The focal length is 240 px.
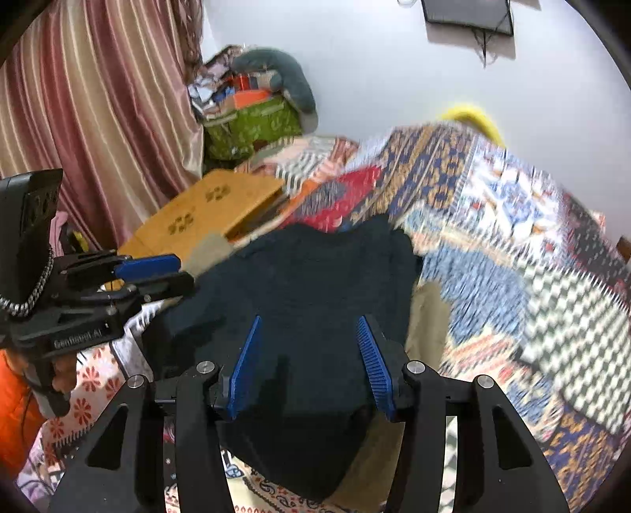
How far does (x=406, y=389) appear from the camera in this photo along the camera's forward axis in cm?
6.8

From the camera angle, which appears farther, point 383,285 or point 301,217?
point 301,217

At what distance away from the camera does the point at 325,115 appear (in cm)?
132.5

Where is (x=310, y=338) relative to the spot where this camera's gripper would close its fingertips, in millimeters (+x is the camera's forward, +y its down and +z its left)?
(52, 22, -1)

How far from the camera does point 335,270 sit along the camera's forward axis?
0.22m

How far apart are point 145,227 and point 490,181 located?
34.03 inches

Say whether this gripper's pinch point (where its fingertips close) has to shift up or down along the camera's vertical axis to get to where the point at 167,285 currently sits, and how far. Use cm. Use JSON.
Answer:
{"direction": "up", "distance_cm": 2.0}

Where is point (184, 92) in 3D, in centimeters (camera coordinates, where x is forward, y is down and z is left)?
(115.8, -111.8, 81.4)

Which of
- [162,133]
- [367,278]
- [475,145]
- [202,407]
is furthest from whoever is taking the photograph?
[162,133]

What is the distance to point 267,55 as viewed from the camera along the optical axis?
1.02m

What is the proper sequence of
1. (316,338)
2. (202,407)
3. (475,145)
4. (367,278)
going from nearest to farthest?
(202,407), (316,338), (367,278), (475,145)

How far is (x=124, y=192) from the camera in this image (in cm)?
109.3

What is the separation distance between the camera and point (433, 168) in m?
0.37

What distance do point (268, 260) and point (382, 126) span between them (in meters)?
1.28

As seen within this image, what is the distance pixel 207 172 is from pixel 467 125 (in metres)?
1.61

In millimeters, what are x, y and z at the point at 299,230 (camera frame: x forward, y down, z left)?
(279, -36, 10)

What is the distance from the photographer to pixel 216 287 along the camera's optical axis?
23.8 cm

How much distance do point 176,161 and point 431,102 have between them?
4.962 ft

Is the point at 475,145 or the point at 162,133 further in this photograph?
the point at 162,133

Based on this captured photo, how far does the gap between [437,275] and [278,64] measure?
4.722ft

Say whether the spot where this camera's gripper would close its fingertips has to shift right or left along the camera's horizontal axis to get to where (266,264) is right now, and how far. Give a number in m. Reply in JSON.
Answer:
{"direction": "left", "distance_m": 0.045}

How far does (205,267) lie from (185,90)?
1.58m

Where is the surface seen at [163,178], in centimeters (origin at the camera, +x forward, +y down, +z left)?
(127.4, -52.7, 91.0)

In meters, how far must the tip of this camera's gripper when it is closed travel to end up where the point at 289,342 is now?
0.06

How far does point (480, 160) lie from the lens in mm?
352

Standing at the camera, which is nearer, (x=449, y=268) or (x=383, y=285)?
(x=383, y=285)

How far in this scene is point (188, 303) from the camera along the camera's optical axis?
0.753ft
